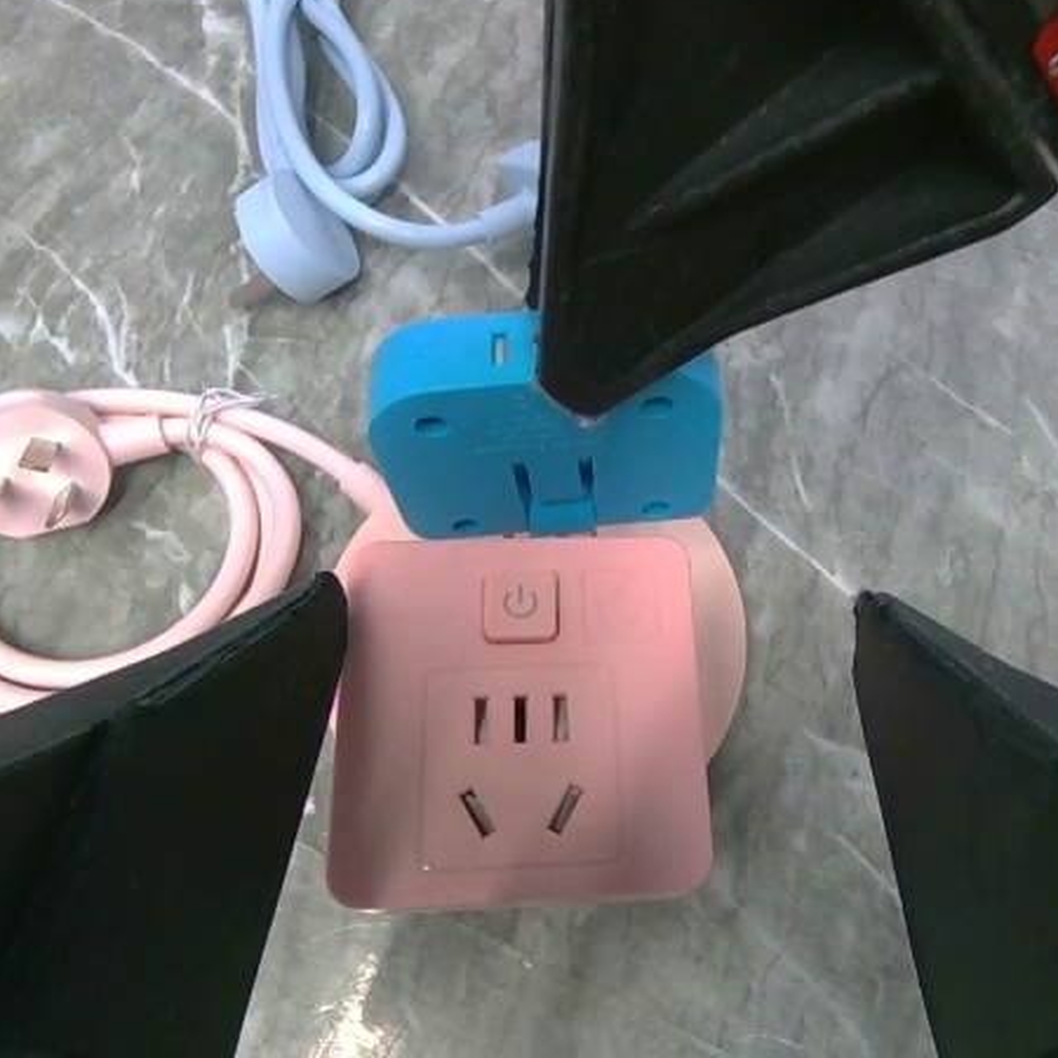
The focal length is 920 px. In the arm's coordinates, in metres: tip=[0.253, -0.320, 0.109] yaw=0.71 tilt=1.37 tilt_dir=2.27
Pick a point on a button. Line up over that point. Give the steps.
Button: at (520, 603)
Where the gripper would land: (594, 622)
Error right in the image ≈ -0.012 m
Error up in the image ≈ 0.003 m
Image right, in the arm's axes = (cos(yaw), sin(yaw)) = (cos(0.71), sin(0.71)) = (0.758, 0.652)
Image up, in the arm's axes = (-sin(yaw), cos(yaw)) = (-0.652, 0.758)
Move = error right × image right + error up × image up = -0.012 × (0.758, 0.652) + 0.003 × (-0.652, 0.758) = (-0.011, -0.006) m
Goal = tip + move = (0.253, -0.320) + (-0.011, -0.006) = (0.242, -0.326) m
Length of the move = √((-0.011)² + (-0.006)²) = 0.013 m
Lined up before moving (within 0.02 m)? 0.013 < 0.02, so yes
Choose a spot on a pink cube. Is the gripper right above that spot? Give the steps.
Pink cube: at (635, 802)
Where the gripper would land: (594, 622)
Error right in the image ≈ 0.007 m
Error up in the image ≈ -0.029 m
Image right, in the arm's axes = (cos(yaw), sin(yaw)) = (cos(0.71), sin(0.71)) = (0.758, 0.652)
Image up, in the arm's axes = (-sin(yaw), cos(yaw)) = (-0.652, 0.758)
Move = error right × image right + error up × image up = 0.007 × (0.758, 0.652) + (-0.029) × (-0.652, 0.758) = (0.024, -0.017) m
Goal = tip + move = (0.253, -0.320) + (0.024, -0.017) = (0.277, -0.337) m
Length of the move = √(0.024² + (-0.017)²) = 0.029 m
Lined up (within 0.02 m)? 0.029 ≥ 0.02, so no
